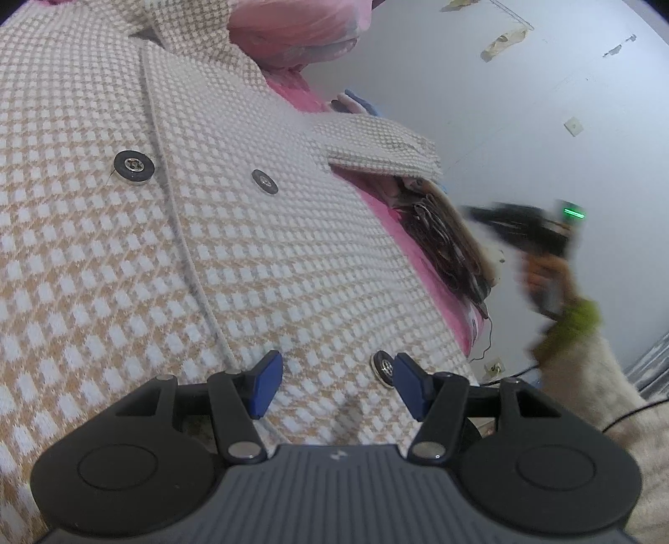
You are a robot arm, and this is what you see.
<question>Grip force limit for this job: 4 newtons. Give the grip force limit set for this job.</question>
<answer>4 newtons</answer>
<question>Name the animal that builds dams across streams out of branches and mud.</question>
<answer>The beaver</answer>
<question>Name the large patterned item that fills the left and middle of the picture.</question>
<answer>A checked coat</answer>
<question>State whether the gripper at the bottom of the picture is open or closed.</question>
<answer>The gripper is open.</answer>
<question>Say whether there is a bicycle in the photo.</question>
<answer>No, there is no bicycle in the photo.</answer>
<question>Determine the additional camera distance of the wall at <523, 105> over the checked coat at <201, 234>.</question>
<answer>About 41.2 inches</answer>
